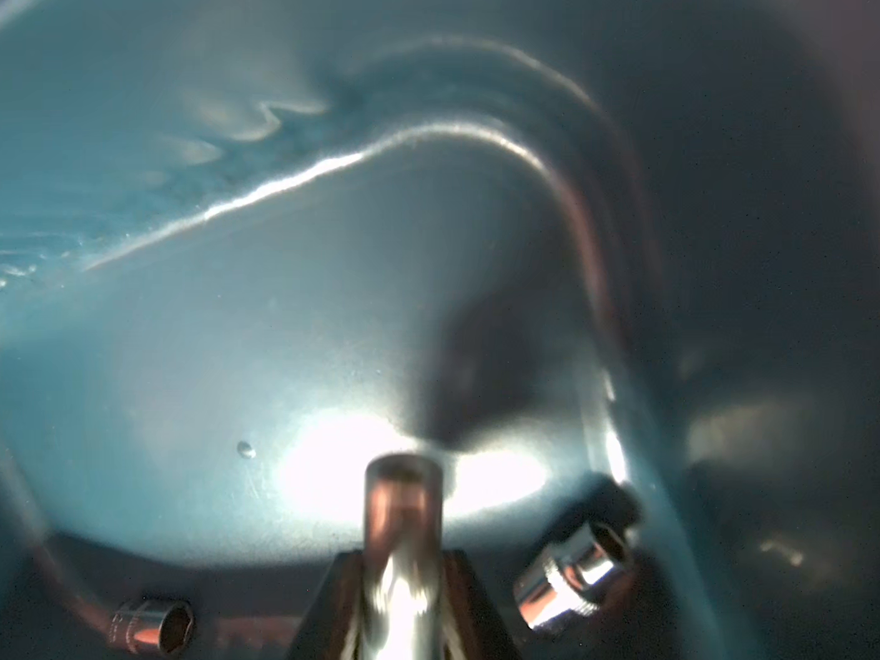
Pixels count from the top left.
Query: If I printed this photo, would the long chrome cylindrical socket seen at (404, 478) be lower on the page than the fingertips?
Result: No
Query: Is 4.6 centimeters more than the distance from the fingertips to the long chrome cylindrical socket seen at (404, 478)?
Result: Yes
